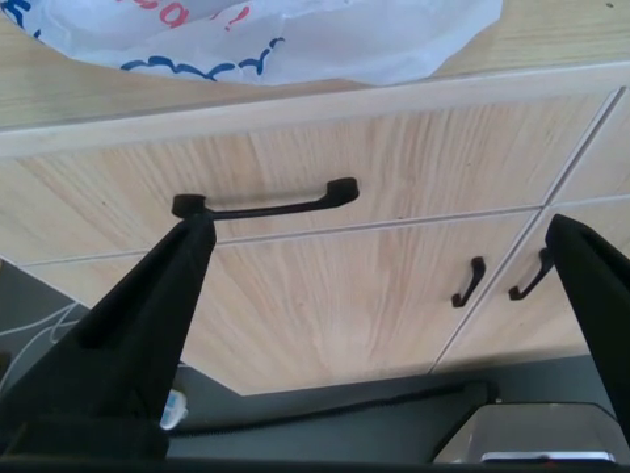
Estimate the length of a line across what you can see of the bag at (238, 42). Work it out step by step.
Real size ~ 18.2 cm
Endpoints: (42, 42), (467, 42)
Apparent size = 467 - 42 = 425 px
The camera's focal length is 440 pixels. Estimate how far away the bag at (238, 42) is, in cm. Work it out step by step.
Depth = focal length * real size / apparent size = 440 * 18.2 / 425 = 18.8 cm
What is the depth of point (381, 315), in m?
0.584
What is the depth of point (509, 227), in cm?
39.8
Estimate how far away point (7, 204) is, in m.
0.287
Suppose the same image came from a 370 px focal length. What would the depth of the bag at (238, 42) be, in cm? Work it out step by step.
Depth = focal length * real size / apparent size = 370 * 18.2 / 425 = 15.8 cm
